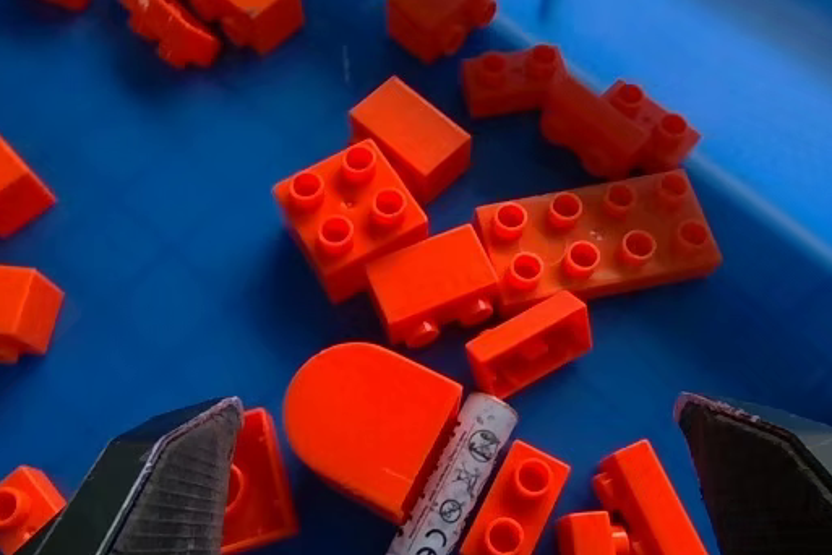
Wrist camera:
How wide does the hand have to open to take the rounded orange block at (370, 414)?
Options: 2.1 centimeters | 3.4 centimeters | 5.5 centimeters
3.4 centimeters

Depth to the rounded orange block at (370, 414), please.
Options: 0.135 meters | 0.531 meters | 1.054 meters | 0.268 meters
0.135 meters

